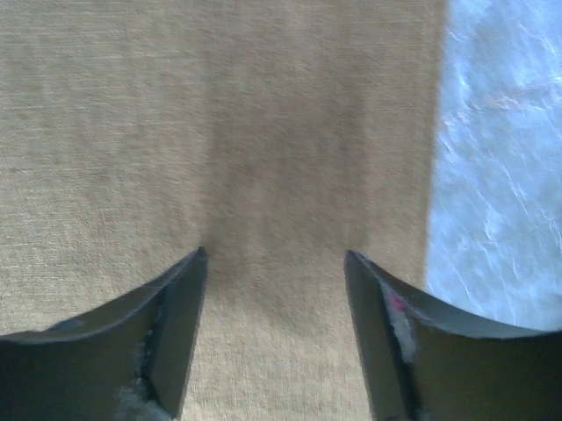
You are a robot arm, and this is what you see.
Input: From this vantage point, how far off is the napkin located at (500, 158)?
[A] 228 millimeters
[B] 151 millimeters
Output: B
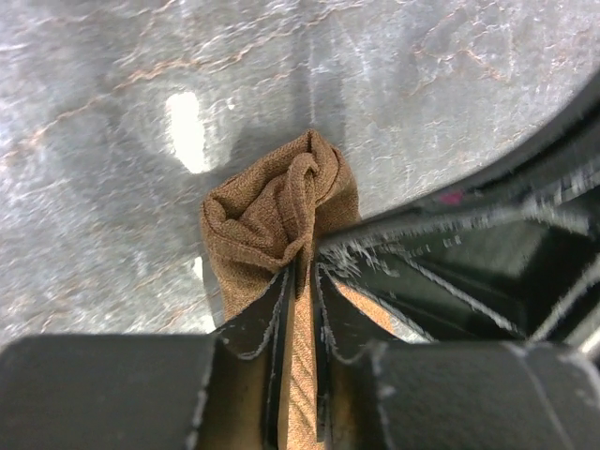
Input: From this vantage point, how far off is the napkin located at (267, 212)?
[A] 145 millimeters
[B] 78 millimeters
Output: A
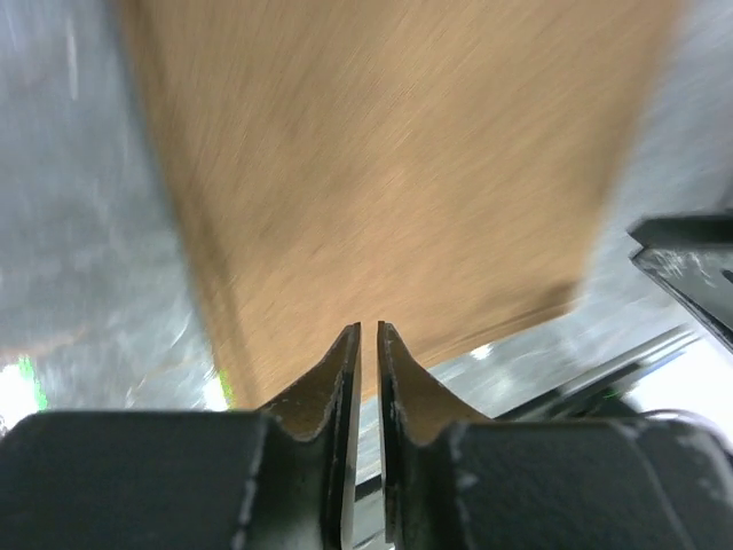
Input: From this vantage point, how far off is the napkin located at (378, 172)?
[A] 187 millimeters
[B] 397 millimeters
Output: A
